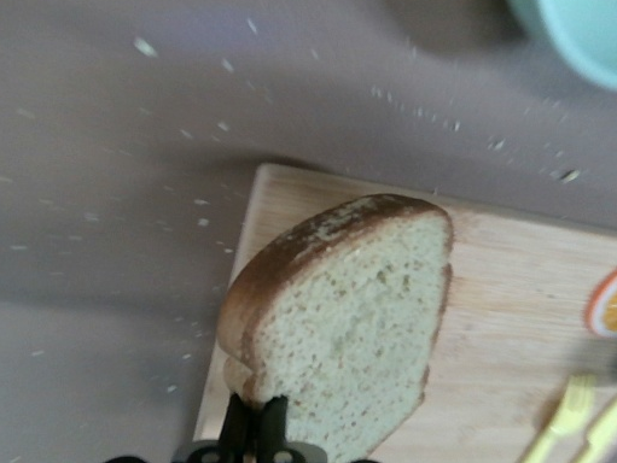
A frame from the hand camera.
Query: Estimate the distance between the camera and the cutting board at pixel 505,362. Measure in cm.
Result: roughly 28 centimetres
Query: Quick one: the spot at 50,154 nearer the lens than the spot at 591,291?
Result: yes
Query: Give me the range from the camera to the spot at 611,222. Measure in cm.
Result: roughly 27 centimetres
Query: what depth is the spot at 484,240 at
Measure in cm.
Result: roughly 23 centimetres
